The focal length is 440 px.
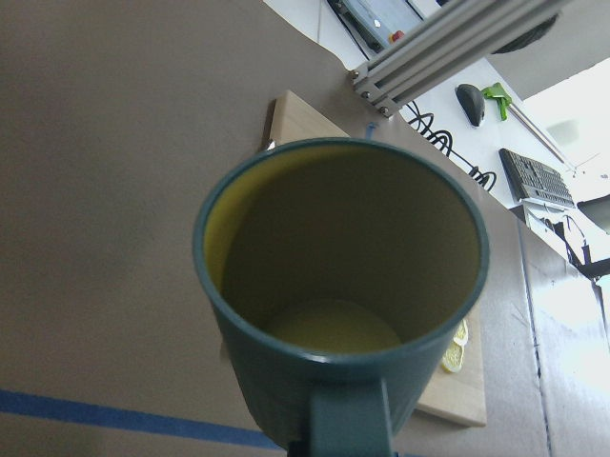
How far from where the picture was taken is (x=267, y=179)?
13.8 centimetres

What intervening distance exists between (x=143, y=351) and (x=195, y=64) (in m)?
0.231

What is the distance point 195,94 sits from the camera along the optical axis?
1.155 ft

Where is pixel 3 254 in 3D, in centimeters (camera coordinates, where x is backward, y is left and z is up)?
(-22.8, 15.6, -1.2)

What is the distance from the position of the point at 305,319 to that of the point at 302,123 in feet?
0.891

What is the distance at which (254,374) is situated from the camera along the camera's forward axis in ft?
0.358

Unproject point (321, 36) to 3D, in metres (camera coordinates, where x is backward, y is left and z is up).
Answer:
(-0.715, -0.026, 0.314)

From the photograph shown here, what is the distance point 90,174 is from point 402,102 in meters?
0.371

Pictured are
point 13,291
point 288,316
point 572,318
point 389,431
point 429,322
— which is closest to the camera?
point 389,431

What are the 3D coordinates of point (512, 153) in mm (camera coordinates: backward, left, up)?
(-1155, -539, 202)

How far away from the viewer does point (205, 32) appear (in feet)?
1.252

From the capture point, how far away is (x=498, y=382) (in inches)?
21.81

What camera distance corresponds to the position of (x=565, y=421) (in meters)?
0.669

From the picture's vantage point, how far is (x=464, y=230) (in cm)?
12.6

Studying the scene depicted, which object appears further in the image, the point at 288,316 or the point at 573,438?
the point at 573,438

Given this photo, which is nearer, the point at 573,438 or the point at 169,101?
the point at 169,101

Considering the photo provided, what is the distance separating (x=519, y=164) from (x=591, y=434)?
677mm

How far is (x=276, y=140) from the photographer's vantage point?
0.385 m

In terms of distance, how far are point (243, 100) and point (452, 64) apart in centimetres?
23.4

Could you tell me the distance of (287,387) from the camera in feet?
0.337

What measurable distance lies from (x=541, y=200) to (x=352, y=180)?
1206 mm

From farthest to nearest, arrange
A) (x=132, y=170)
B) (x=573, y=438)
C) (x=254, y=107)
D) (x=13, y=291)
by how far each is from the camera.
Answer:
(x=573, y=438) → (x=254, y=107) → (x=132, y=170) → (x=13, y=291)

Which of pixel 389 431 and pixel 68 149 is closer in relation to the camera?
pixel 389 431
